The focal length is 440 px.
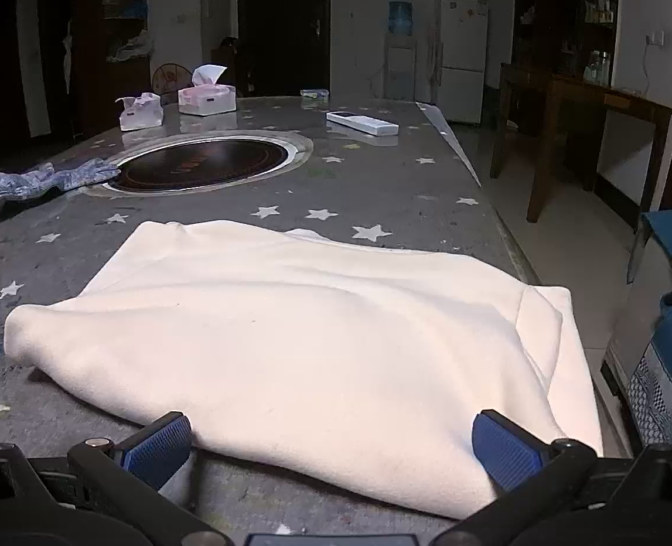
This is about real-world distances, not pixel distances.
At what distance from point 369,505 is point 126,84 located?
14.236ft

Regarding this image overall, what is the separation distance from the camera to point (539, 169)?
2.019 meters

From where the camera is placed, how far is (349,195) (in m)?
0.405

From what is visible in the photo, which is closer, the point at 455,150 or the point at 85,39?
the point at 455,150

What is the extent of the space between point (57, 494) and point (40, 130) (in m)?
5.316

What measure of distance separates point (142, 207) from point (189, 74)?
160.73 inches

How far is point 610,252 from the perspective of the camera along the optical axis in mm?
1895

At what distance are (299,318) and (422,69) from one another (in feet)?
15.806

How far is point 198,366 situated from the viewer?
16.5 cm

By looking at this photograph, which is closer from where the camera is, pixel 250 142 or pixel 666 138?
pixel 250 142

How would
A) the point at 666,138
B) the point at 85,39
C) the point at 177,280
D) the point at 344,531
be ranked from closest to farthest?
the point at 344,531 → the point at 177,280 → the point at 666,138 → the point at 85,39

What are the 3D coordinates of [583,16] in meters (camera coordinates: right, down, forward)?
(1.939, -2.078, 2.595)

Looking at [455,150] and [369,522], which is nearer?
[369,522]

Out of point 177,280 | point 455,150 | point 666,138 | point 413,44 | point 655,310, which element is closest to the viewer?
point 177,280

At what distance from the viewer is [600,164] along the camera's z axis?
8.285 ft

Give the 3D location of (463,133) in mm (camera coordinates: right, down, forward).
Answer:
(1225, -1370, 3954)

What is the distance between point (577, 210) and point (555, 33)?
2291 millimetres

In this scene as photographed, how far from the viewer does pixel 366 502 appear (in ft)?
0.457

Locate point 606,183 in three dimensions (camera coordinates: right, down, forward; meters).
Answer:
(1.799, -0.638, 2.469)

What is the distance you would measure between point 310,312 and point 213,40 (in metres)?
4.637

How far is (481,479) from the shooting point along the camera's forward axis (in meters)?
0.125

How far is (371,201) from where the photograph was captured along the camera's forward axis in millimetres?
390

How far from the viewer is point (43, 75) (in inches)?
141.41
